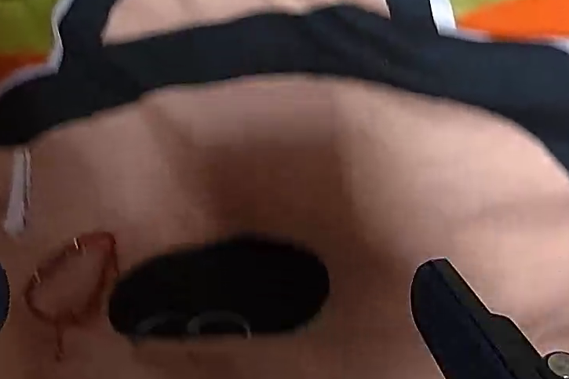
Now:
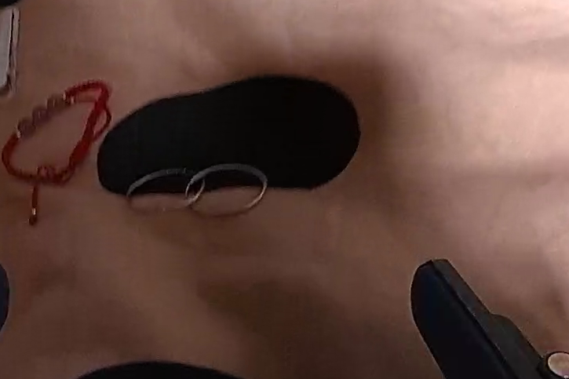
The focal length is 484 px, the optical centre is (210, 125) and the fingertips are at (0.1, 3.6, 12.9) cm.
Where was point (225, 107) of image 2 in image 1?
[217, 266]
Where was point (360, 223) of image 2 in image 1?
[332, 369]
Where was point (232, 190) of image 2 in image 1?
[222, 335]
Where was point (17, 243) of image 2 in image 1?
[43, 377]
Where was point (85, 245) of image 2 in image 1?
out of view
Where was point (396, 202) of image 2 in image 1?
[359, 349]
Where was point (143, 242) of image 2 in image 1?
out of view
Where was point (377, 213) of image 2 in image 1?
[347, 359]
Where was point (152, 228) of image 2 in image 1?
[156, 366]
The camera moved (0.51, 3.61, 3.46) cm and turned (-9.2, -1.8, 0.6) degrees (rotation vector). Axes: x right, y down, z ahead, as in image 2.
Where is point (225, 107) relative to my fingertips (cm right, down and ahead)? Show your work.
Match in image 1: (217, 266)
Lens distortion: small
Without the rotation = (217, 266) rotated by (9.2, 1.8, -0.6) degrees = (233, 185)
Parallax in y = 185 - 107 = 78 px
Pixels from centre = 185 - 125 = 60 px
Depth = (focal length × move down - pixels from centre × move ahead) / parallax = (484 × 3.61 - 60 × 3.46) / 78 = (1747.24 - 207.6) / 78 = 1539.64 / 78 = 19.7 cm
Right of the camera = (x - centre x) × depth / focal length = (225 - 210) × 19.7 / 484 = 0.6 cm
Down from the camera = (y - centre y) × depth / focal length = (107 - 125) × 19.7 / 484 = -0.7 cm
Offset = (right, down, depth) - fingertips = (0.6, -0.7, 19.7) - (0.1, 3.6, 12.9) = (0.5, -4.3, 6.8) cm
Between the fingers? no
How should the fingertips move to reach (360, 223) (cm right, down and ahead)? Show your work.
Match in image 1: (332, 369)
Lens distortion: too large to triangulate
Depth ≈ 14.8 cm
Right of the camera ≈ 4.8 cm
Down from the camera ≈ 3.2 cm
Offset = (right, down, depth) - fingertips = (4.8, 3.2, 14.8) - (0.1, 3.6, 12.9) = (4.7, -0.4, 1.9) cm
Between the fingers? no
